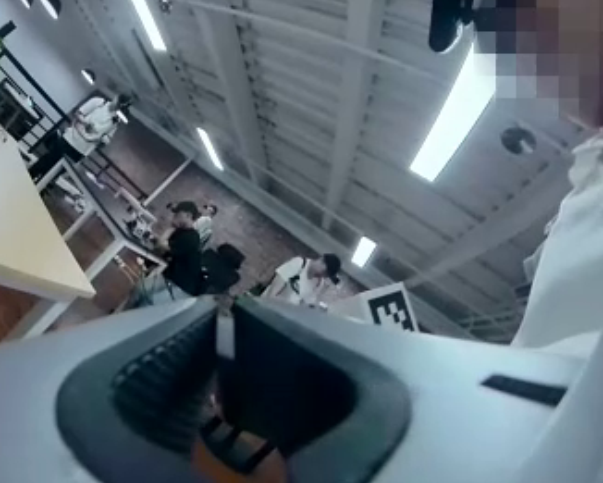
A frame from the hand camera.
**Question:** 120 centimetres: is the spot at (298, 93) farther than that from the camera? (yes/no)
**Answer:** yes

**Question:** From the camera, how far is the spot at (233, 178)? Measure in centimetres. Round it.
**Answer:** 475 centimetres

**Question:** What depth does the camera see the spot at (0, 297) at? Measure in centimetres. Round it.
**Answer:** 113 centimetres

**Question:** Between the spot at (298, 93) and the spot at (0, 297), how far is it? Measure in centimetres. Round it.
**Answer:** 315 centimetres

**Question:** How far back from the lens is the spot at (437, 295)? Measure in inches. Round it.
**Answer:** 173 inches

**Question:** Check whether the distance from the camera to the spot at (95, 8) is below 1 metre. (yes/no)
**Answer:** no

